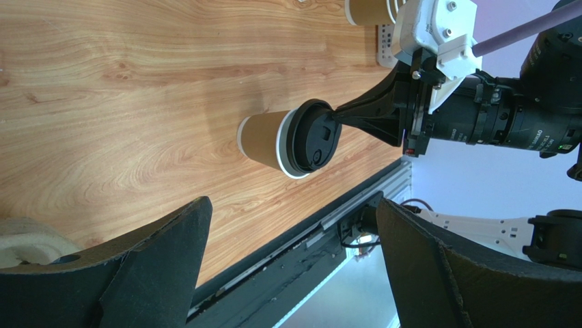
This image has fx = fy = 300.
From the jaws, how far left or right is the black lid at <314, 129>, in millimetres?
21 right
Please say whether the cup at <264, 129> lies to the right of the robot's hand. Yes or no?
No
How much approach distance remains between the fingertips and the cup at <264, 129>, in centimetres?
18.2
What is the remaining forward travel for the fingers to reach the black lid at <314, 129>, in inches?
6.3
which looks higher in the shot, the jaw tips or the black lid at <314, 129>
The black lid at <314, 129>
